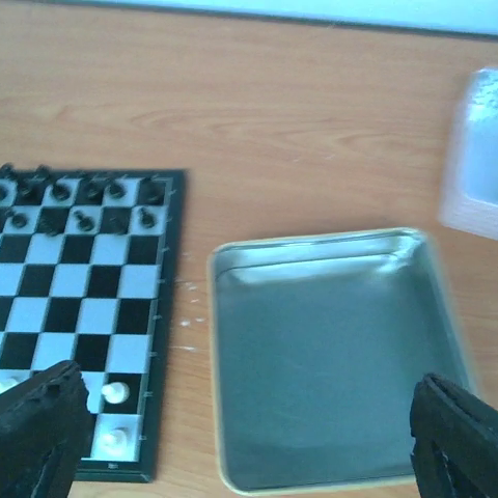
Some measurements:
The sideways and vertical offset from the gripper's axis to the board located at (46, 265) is 7.6 in to the left and 4.6 in down.
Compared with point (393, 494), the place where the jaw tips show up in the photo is higher.
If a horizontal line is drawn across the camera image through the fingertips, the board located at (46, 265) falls above it.
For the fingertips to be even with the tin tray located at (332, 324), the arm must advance 8.5 in.
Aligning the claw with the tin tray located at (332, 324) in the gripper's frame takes 2.8 in to the right and 6.0 in down.
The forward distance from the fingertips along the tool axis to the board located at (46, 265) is 10.0 in.
